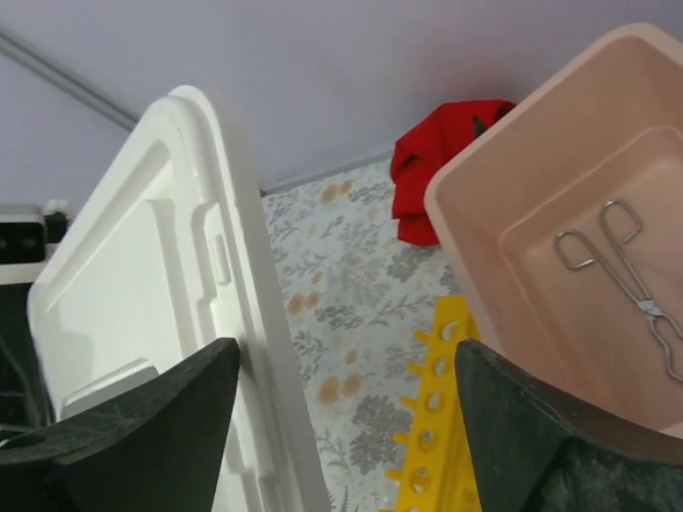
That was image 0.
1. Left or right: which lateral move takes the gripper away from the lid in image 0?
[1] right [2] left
[1]
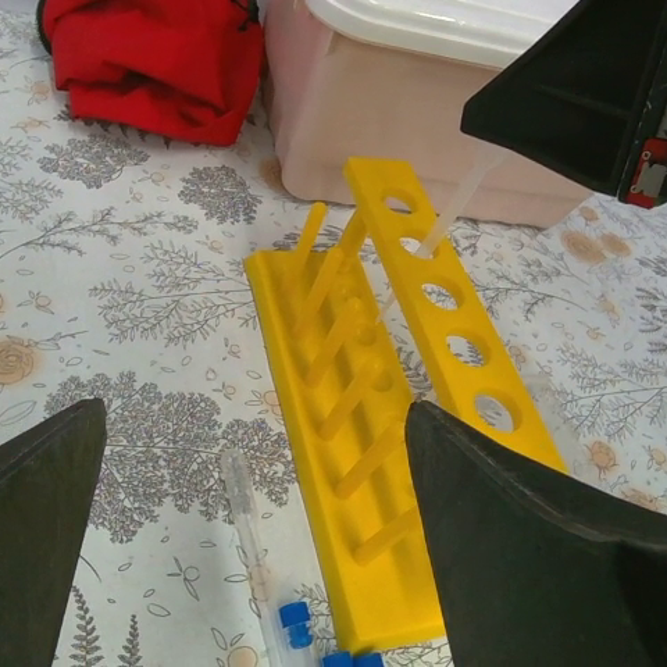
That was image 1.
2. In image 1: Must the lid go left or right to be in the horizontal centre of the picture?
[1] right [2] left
[2]
